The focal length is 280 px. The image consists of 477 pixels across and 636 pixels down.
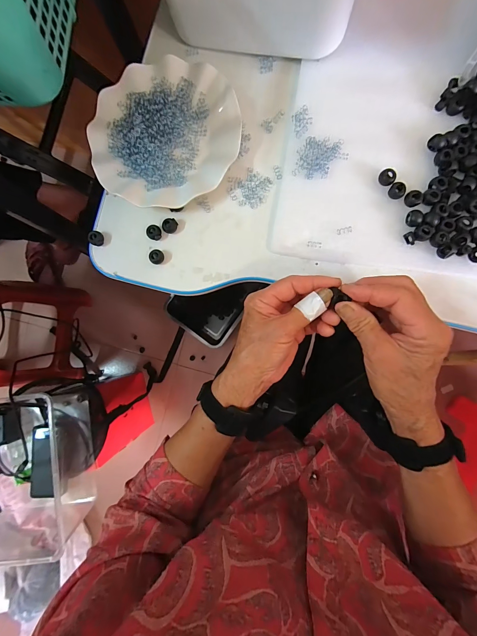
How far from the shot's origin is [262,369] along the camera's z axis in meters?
0.259

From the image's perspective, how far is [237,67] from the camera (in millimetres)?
355

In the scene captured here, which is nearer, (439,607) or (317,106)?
(439,607)

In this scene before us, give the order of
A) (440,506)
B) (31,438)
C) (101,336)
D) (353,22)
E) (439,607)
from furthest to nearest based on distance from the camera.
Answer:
(101,336)
(31,438)
(353,22)
(440,506)
(439,607)

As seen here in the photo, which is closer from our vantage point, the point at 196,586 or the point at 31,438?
the point at 196,586

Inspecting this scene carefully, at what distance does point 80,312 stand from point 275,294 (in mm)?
925

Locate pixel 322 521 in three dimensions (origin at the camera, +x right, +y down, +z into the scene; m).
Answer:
(0.082, 0.198, 0.269)

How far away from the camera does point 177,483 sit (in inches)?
11.61

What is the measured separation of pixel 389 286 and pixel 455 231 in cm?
14.8

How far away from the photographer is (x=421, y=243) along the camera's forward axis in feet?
1.007

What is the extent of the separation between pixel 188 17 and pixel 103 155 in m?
0.187

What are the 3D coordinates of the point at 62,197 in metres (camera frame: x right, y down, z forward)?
(-0.536, -0.366, 0.838)

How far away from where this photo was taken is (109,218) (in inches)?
14.06

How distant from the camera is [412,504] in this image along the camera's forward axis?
273 millimetres

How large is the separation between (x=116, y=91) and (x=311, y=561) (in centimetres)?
55.5

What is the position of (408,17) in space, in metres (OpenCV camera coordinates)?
(0.201, -0.355, 0.325)

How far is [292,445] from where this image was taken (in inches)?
15.65

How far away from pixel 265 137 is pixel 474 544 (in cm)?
48.0

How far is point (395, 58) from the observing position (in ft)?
1.074

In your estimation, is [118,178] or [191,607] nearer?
[191,607]

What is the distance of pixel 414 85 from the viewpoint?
0.325 meters

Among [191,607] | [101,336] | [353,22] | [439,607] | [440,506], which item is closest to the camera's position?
[191,607]

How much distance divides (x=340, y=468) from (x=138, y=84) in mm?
541
